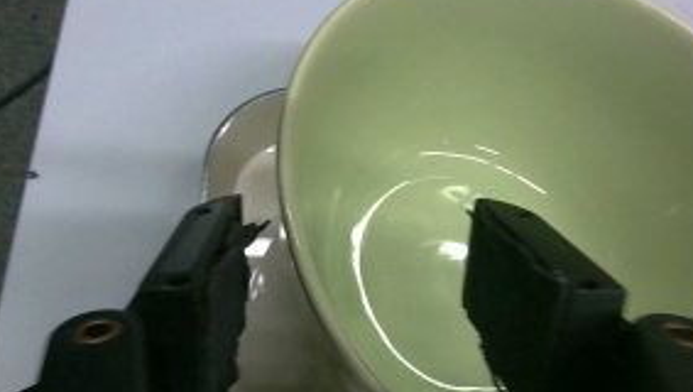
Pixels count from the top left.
1. I want the one farther from the camera, the point at column 182, row 155 or the point at column 574, row 305.
The point at column 182, row 155.
2. Identify whichever of the point at column 50, row 282 and the point at column 307, row 11 lies farther from the camera.
The point at column 307, row 11.
3. How far back from the lens is the point at column 23, row 300? Report lengths in cm.
13.2 centimetres.
